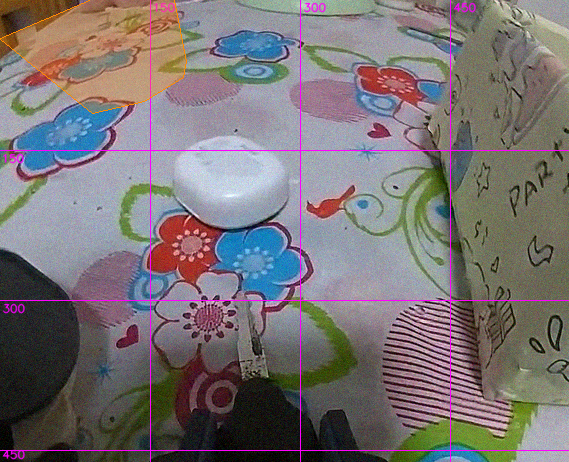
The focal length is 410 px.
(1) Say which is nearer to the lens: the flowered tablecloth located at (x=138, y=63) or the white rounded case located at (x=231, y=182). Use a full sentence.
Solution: Of the flowered tablecloth located at (x=138, y=63) and the white rounded case located at (x=231, y=182), the camera is closer to the white rounded case.
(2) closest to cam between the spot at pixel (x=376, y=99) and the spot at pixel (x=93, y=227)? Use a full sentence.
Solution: In the depth comparison of the spot at pixel (x=376, y=99) and the spot at pixel (x=93, y=227), the closer one is the spot at pixel (x=93, y=227).
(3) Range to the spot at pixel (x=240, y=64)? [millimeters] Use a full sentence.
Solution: Relative to the camera, the spot at pixel (x=240, y=64) sits at a depth of 301 mm.
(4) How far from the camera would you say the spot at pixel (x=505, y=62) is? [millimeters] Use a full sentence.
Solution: The spot at pixel (x=505, y=62) has a depth from the camera of 127 mm.
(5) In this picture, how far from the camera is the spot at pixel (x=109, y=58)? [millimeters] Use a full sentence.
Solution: The camera is separated from the spot at pixel (x=109, y=58) by 327 mm.
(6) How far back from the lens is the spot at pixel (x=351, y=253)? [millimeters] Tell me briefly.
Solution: The spot at pixel (x=351, y=253) sits 168 mm from the camera.
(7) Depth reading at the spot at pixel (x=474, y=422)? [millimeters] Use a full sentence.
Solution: The range from the camera to the spot at pixel (x=474, y=422) is 118 mm.
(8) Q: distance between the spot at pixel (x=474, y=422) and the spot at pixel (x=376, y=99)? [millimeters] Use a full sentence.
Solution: In the real scene, the spot at pixel (x=474, y=422) and the spot at pixel (x=376, y=99) are separated by 214 mm, point to point.
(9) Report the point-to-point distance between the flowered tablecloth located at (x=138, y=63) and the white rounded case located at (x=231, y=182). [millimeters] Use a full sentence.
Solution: The flowered tablecloth located at (x=138, y=63) and the white rounded case located at (x=231, y=182) are 217 mm apart.
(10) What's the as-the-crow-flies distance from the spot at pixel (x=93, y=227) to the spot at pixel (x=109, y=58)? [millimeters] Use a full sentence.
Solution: As the crow flies, the spot at pixel (x=93, y=227) to the spot at pixel (x=109, y=58) is 229 mm.
